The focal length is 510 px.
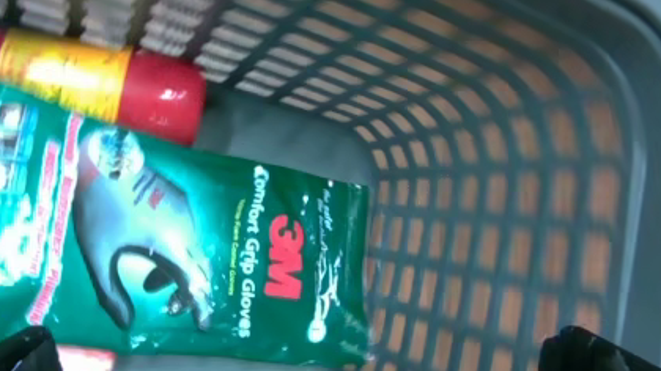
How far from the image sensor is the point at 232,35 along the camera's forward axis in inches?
11.64

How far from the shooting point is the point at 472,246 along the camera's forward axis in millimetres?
338

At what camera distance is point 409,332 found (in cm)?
36.5

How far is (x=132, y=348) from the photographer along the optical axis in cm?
32.0

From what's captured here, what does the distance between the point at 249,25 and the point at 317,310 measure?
206 millimetres

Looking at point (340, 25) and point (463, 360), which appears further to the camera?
point (463, 360)

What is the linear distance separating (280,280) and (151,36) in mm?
184

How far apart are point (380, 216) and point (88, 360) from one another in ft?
0.774

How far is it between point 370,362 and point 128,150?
0.763ft

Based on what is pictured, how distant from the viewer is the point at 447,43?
0.904 feet

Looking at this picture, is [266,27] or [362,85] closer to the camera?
[266,27]

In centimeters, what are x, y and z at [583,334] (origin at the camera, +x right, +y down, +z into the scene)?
(4.5, 2.6, 9.3)

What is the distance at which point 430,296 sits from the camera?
356mm

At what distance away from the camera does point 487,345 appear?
1.012 ft

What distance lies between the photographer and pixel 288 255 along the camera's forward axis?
14.52 inches

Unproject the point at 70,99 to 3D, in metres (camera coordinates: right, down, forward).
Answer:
(-0.158, -0.052, 0.301)

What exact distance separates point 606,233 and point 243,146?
25.1 centimetres

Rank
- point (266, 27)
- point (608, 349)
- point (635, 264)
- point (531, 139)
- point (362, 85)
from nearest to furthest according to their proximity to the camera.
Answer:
point (608, 349)
point (635, 264)
point (266, 27)
point (531, 139)
point (362, 85)

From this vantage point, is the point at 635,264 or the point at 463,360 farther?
the point at 463,360

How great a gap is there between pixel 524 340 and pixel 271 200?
7.30 inches

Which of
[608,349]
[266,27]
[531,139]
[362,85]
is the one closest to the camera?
[608,349]

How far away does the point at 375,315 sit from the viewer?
400 millimetres

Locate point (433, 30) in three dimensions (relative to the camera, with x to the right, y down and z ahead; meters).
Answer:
(0.053, -0.081, 0.266)
